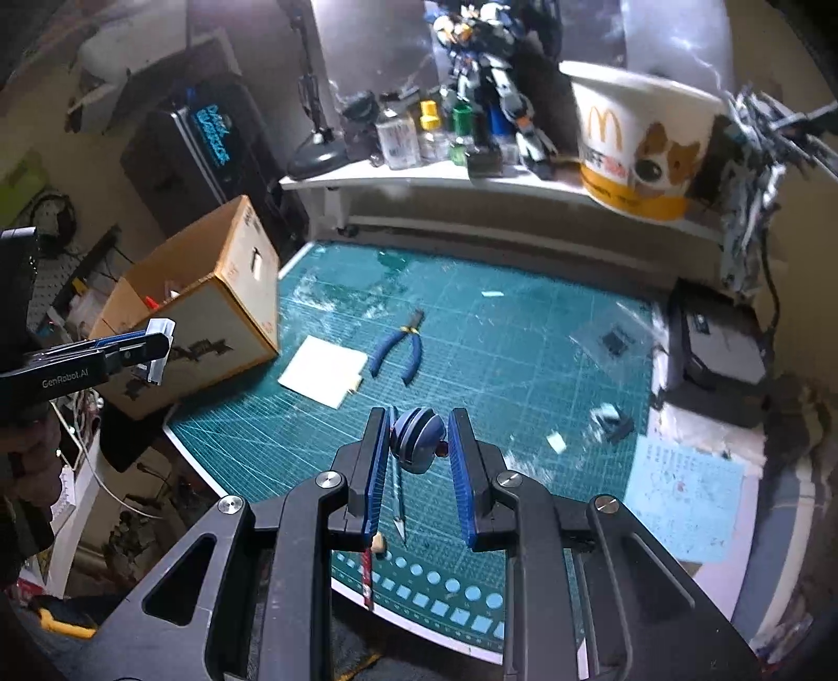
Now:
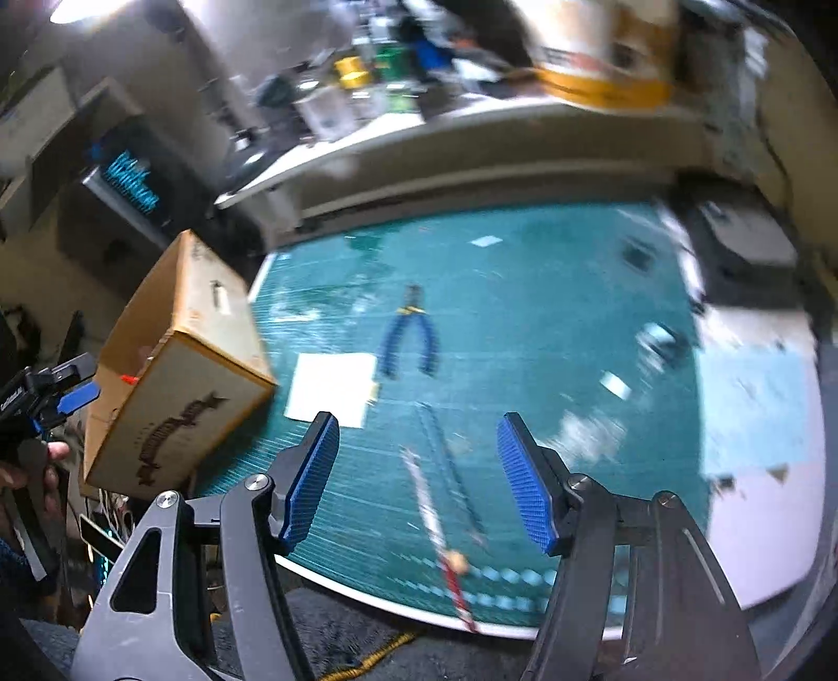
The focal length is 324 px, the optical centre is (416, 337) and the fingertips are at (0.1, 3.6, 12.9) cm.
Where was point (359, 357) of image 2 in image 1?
[355, 353]
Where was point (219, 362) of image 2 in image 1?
[240, 316]
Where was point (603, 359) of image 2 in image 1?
[554, 418]
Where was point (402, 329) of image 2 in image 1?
[398, 343]
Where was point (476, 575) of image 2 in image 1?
[388, 560]
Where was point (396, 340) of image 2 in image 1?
[390, 350]
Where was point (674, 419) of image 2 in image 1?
[599, 486]
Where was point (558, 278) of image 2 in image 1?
[539, 340]
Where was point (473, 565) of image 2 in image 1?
[389, 550]
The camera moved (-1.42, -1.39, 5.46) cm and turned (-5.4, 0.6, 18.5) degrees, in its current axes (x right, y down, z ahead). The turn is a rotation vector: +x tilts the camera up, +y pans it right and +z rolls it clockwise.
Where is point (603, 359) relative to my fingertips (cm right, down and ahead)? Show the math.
In image 1: (554, 418)
Lens distortion: too large to triangulate
Depth by eye ≈ 24.3 cm
Right of the camera ≈ 15.9 cm
Down from the camera ≈ 1.9 cm
From the fingertips = (right, down, depth) − fingertips = (15.9, 1.9, 24.3) − (0.1, 3.6, 12.9) = (15.8, -1.7, 11.4) cm
Is that point where the fingertips would close? no
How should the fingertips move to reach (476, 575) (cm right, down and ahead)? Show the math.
In image 1: (388, 560)
Lens distortion: too large to triangulate
Depth by eye ≈ 19.8 cm
Right of the camera ≈ 4.7 cm
Down from the camera ≈ 18.5 cm
From the fingertips = (right, down, depth) − fingertips = (4.7, 18.5, 19.8) − (0.1, 3.6, 12.9) = (4.6, 14.9, 6.9) cm
Is that point where the fingertips would close? no
